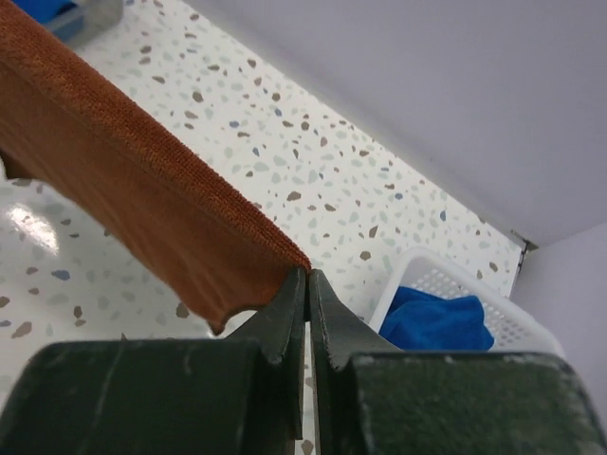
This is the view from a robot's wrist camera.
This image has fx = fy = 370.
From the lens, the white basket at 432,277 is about 50 cm away.
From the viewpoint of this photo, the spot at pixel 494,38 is 49 cm away.
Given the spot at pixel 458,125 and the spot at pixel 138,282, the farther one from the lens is the spot at pixel 458,125.
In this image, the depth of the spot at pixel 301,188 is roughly 58 cm.
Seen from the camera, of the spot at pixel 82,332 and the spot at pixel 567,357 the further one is the spot at pixel 567,357.
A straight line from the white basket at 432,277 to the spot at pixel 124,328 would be 39 cm long.
